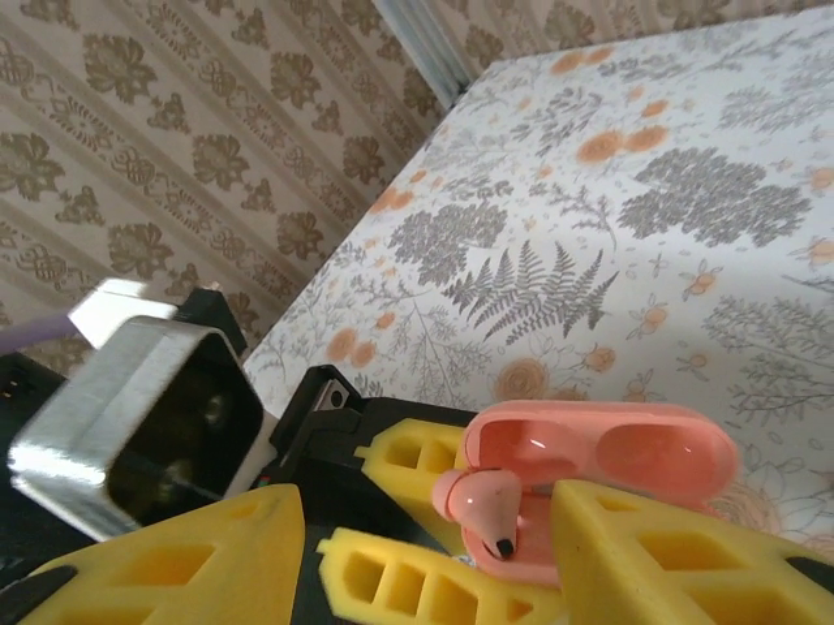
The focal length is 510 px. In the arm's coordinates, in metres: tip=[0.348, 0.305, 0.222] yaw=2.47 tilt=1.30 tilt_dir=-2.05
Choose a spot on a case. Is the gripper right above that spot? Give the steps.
Case: pixel (639, 456)
Spot straight below the gripper: (497, 551)
Offset right in the image ≈ 0.033 m
Offset up in the image ≈ 0.017 m
Image right, in the arm's axes = (cos(yaw), sin(yaw)) = (cos(2.47), sin(2.47)) = (-0.783, 0.622)
Image up, in the arm's axes = (-sin(yaw), cos(yaw)) = (-0.622, -0.783)
Move = offset right × image right + offset up × image up = 0.033 × (-0.783, 0.622) + 0.017 × (-0.622, -0.783) = (-0.036, 0.007) m
Goal = tip + move = (0.348, 0.305) + (-0.036, 0.007) = (0.312, 0.312) m
Length of the move = √((-0.036)² + 0.007²) = 0.037 m
Lined up (within 0.02 m)? 0.037 ≥ 0.02, so no
